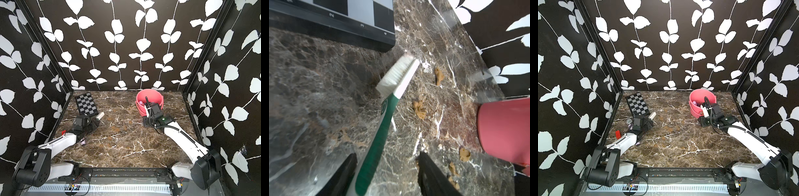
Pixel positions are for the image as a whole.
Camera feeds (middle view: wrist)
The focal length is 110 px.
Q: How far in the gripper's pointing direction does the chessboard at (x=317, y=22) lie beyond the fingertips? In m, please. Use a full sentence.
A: Ignoring sideways offset, the chessboard at (x=317, y=22) is ahead of the fingertips along the gripper's axis by 0.057 metres.
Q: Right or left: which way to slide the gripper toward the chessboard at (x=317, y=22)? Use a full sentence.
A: In the photo, the chessboard at (x=317, y=22) is found to the left of the gripper.
